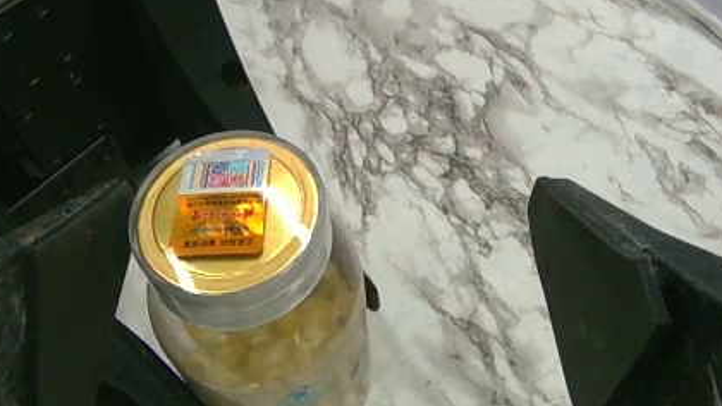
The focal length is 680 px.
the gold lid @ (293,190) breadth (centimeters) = 3.8
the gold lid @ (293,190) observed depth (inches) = 5.3
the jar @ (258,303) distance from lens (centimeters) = 12.7
